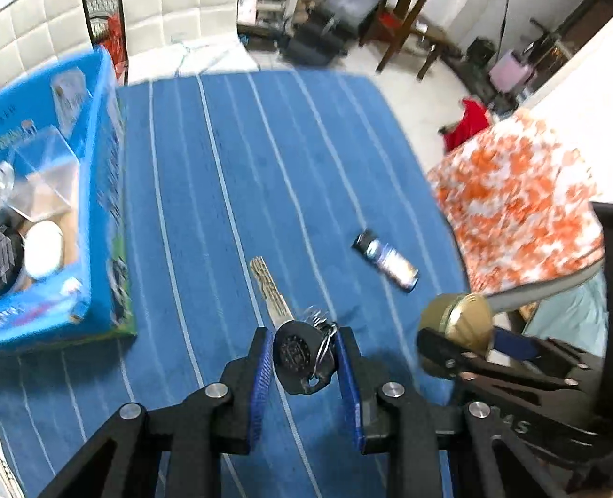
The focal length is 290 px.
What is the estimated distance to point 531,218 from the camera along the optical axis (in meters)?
0.503

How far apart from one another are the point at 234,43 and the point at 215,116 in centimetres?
74.9

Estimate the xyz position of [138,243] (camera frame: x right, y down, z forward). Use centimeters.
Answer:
(-15.8, -0.7, 24.0)

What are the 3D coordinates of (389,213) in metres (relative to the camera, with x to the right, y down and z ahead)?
(0.096, -0.041, 0.323)

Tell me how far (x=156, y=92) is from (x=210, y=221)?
207 mm

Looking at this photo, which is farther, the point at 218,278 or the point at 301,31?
the point at 301,31

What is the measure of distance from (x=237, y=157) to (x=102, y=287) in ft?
0.667

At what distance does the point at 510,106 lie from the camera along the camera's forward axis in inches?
65.58

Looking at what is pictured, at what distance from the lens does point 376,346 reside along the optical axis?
26.8 centimetres

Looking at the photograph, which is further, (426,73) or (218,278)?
(426,73)

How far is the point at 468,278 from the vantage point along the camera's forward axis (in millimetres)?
675

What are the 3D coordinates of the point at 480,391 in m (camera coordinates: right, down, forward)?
(0.075, 0.060, 0.096)

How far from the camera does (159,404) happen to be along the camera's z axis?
19.9cm

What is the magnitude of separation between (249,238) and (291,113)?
0.581 ft

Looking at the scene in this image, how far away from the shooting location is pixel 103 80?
162 millimetres

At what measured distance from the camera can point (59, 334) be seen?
122 mm

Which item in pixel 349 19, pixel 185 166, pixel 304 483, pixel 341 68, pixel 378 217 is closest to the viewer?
pixel 304 483

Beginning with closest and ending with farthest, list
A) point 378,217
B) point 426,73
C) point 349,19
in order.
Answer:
1. point 378,217
2. point 349,19
3. point 426,73

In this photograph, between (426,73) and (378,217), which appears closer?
(378,217)

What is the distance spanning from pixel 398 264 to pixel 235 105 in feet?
0.882

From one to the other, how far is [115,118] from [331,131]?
25.0cm

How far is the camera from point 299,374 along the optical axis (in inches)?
4.57

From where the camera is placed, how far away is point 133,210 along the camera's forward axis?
24.8 centimetres
